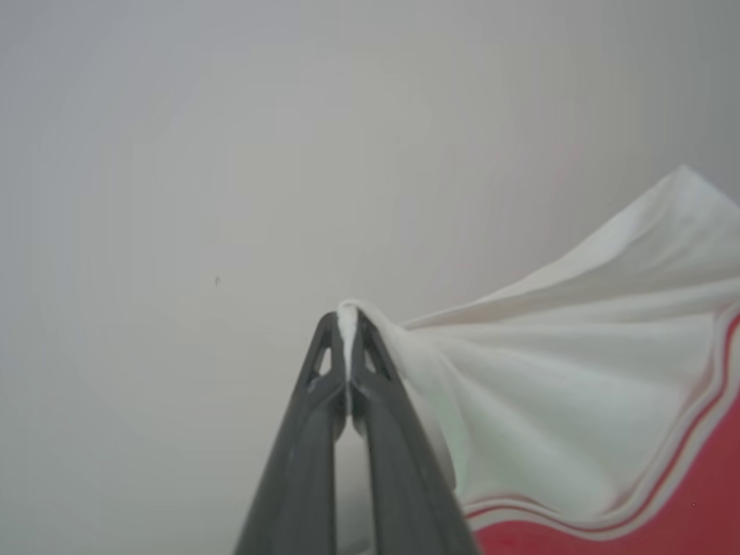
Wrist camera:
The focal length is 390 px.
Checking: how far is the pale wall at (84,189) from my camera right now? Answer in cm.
31.0 cm.
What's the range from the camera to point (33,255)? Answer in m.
0.308 m.
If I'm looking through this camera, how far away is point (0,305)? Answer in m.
0.306 m.
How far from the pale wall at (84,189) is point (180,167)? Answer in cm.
8.2 cm.
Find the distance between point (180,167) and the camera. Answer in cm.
33.2 cm.
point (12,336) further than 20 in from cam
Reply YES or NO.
NO.
